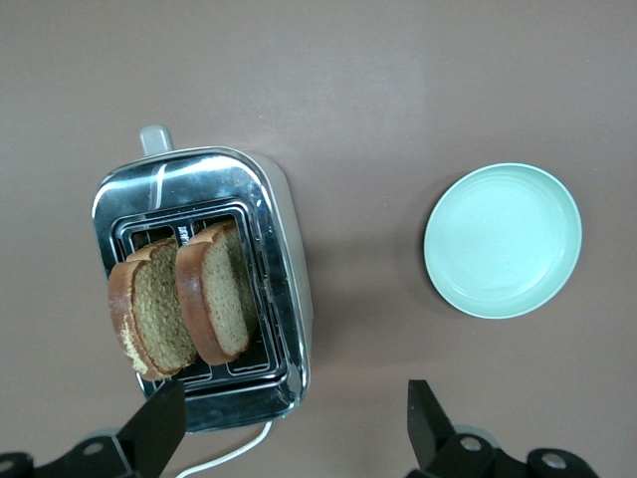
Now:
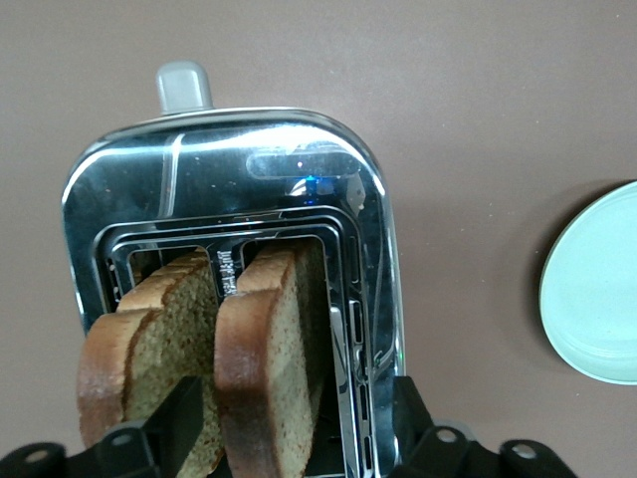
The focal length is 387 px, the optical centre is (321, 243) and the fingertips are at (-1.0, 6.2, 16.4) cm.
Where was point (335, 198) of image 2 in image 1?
[238, 192]
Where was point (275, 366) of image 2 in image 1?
[209, 279]
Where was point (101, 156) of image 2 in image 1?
[111, 181]
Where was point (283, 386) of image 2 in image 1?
[216, 293]
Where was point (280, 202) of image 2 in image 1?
[209, 197]
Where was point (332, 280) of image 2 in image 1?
[243, 238]
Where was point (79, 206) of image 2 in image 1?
[101, 209]
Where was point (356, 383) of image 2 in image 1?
[268, 302]
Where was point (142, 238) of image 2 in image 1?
[137, 224]
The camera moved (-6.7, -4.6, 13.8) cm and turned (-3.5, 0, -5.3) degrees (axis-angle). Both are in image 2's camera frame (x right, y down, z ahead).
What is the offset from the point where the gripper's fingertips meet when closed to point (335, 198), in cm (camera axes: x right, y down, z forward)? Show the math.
In image 1: (238, 192)
Lens distortion: small
Without the rotation = (238, 192) rotated by (3.5, 0, 5.3) degrees = (243, 160)
Shift in x = 243 − 335 = -92 px
Pixels from centre = 243 − 321 = -78 px
Depth = (focal length × move right − pixels from centre × move ahead) ÷ shift = (387 × (-6.7) − (-78) × 13.8) ÷ (-92) = (-2592.9 − (-1076.4)) ÷ (-92) = -1516.5 ÷ (-92) = 16.5 cm
Right of the camera = (x − centre x) × depth ÷ focal length = (335 − 321) × 16.5 ÷ 387 = 0.6 cm
Down from the camera = (y − centre y) × depth ÷ focal length = (198 − 243) × 16.5 ÷ 387 = -1.9 cm
From the fingertips = (right, down, depth) − fingertips = (0.6, -1.9, 16.5) − (-1.0, 6.2, 16.4) = (1.6, -8.1, 0.1) cm
Between the fingers? no
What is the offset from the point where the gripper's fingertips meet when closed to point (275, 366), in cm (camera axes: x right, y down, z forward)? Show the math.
In image 1: (209, 279)
Lens distortion: small
Without the rotation = (209, 279) rotated by (3.5, 0, 5.3) degrees = (208, 245)
Shift in y = 245 − 366 = -121 px
Pixels from centre = 245 − 243 = 2 px
Depth = (focal length × move down − pixels from centre × move ahead) ÷ shift = (387 × (-4.6) − 2 × 13.8) ÷ (-121) = (-1780.2 − 27.6) ÷ (-121) = -1807.8 ÷ (-121) = 14.9 cm
Right of the camera = (x − centre x) × depth ÷ focal length = (275 − 321) × 14.9 ÷ 387 = -1.8 cm
Down from the camera = (y − centre y) × depth ÷ focal length = (366 − 243) × 14.9 ÷ 387 = 4.7 cm
From the fingertips = (right, down, depth) − fingertips = (-1.8, 4.7, 14.9) − (-1.0, 6.2, 16.4) = (-0.8, -1.5, -1.5) cm
Between the fingers? maybe
